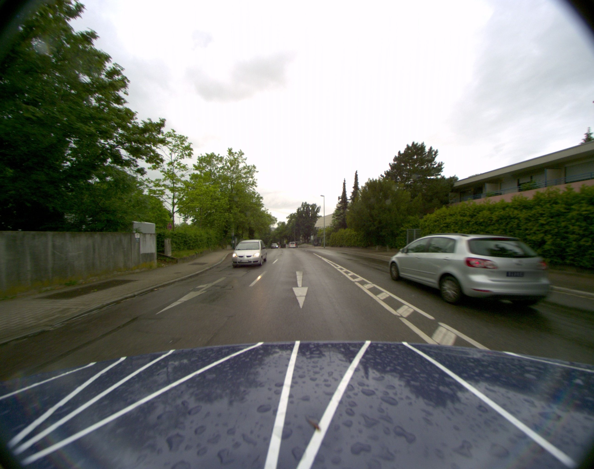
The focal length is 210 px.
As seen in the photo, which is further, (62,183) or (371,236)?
(371,236)

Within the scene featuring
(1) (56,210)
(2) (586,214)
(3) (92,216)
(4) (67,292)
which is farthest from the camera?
(3) (92,216)

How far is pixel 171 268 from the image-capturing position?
11414mm

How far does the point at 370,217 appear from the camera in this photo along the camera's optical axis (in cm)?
2092

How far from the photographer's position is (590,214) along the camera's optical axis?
6.82 metres

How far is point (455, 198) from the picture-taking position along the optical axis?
84.2ft

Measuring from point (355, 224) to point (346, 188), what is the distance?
20.5 m

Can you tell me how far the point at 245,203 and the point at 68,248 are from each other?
26.0 metres

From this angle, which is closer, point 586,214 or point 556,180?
point 586,214

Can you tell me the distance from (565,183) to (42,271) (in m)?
30.1

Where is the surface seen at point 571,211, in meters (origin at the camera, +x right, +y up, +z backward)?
(9.82, 0.93, -7.50)

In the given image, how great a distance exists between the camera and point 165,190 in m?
17.0

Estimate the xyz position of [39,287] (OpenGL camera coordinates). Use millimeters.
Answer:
(-7441, -1459, -6002)

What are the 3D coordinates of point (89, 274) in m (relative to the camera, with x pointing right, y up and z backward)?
(-7.43, -1.35, -7.44)

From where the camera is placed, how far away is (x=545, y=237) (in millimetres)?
8123

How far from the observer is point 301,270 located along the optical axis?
34.2 feet

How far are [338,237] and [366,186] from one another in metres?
18.3

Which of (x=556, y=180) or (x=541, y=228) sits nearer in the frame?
(x=541, y=228)

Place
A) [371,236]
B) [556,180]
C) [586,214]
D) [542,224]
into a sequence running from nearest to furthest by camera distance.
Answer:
[586,214]
[542,224]
[556,180]
[371,236]

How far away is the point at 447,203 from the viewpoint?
27.5 m

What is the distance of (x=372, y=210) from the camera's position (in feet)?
67.1

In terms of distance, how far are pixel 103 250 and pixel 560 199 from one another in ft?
58.7

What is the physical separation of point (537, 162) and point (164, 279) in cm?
2691
